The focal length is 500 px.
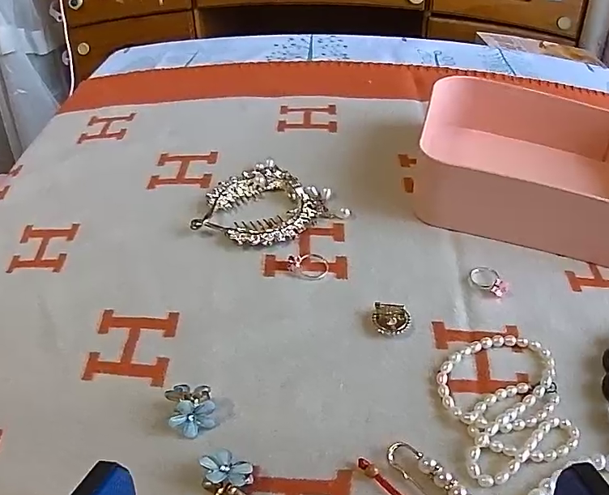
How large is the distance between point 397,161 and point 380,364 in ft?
0.55

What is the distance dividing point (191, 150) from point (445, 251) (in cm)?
20.0

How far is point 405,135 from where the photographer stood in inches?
14.40

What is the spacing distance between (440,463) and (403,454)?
16 millimetres

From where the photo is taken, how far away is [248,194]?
0.32m

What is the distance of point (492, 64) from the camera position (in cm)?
48.0

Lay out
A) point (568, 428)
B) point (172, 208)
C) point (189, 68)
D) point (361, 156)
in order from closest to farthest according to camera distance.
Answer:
1. point (568, 428)
2. point (172, 208)
3. point (361, 156)
4. point (189, 68)

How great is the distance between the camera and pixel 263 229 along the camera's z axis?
0.947ft

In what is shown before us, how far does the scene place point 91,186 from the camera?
34.0cm

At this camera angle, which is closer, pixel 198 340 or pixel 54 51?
pixel 198 340

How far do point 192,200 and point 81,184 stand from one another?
98 mm

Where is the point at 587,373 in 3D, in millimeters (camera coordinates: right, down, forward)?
(140, 58, 213)

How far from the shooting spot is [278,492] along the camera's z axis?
0.18 m

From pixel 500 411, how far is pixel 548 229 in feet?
0.38

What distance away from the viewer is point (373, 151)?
1.150 ft

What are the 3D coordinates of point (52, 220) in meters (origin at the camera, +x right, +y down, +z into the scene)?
(-0.175, -0.024, 0.316)

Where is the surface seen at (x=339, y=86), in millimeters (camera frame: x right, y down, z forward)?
(29, -144, 428)

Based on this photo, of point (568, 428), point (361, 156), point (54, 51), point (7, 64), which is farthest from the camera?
point (54, 51)

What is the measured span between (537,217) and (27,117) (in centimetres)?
122.4

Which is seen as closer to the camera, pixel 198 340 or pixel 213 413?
pixel 213 413

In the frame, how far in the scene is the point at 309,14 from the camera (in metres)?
1.02

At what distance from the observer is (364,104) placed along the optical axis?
0.40 metres
